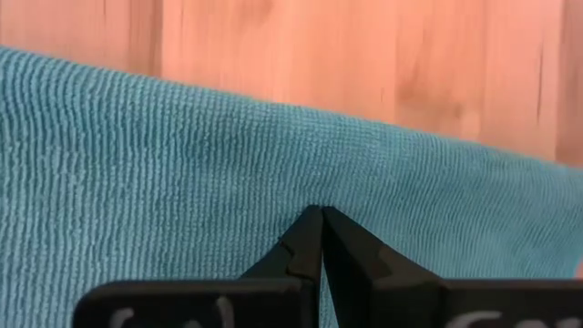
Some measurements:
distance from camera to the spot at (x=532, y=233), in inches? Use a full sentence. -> Measured from the camera, the spot at (x=532, y=233) is 5.2 in away.
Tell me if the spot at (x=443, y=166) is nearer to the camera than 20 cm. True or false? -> True
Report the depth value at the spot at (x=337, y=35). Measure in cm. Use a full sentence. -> In camera coordinates, the spot at (x=337, y=35) has a depth of 10.7 cm.
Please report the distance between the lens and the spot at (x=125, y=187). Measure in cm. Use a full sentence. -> Along the camera's viewing axis, the spot at (x=125, y=187) is 8.6 cm out.
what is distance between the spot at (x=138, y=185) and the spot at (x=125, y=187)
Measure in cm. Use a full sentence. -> The spot at (x=138, y=185) and the spot at (x=125, y=187) sit about 0.4 cm from each other.
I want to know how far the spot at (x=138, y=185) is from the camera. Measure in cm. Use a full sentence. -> From the viewpoint of this photo, the spot at (x=138, y=185) is 8.7 cm away.
